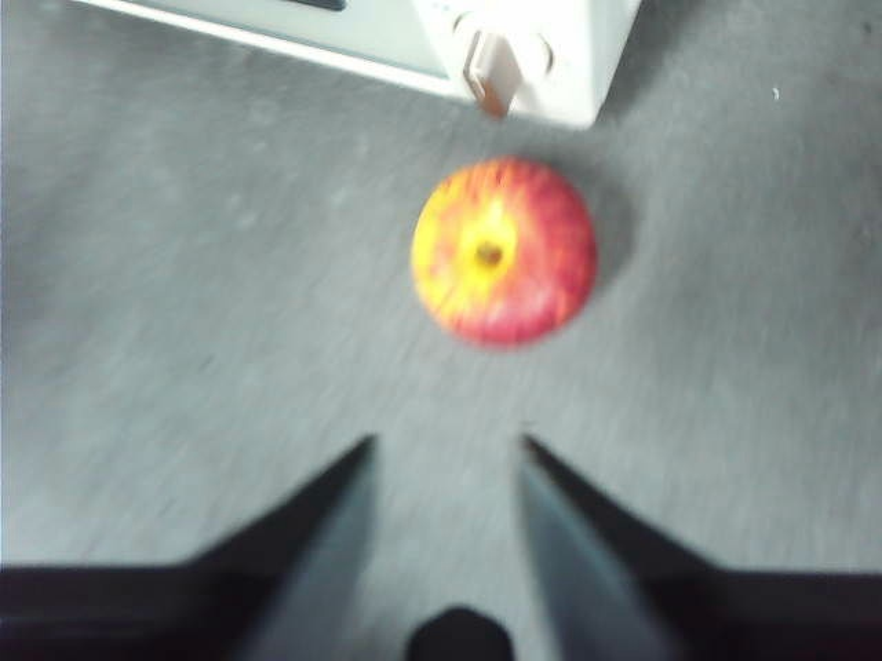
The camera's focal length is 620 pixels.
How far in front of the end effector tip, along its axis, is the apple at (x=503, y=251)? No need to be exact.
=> 11 cm
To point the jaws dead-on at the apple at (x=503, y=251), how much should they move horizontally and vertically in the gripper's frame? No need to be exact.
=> 2 cm right and 2 cm up
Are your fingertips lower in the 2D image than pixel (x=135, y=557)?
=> no
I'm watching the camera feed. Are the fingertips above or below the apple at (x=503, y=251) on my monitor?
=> below
